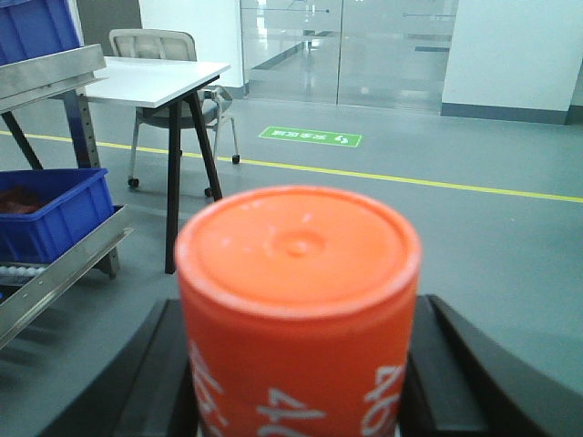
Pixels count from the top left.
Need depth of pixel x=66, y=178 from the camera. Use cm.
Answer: 152.7 cm.
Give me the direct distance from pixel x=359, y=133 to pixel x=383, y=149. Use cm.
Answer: 37.8 cm.
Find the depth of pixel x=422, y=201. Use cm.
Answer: 244.8 cm.
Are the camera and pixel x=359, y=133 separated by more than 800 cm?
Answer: No.
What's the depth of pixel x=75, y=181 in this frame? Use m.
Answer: 1.522 m.
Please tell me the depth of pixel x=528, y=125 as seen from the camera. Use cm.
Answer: 367.5 cm.
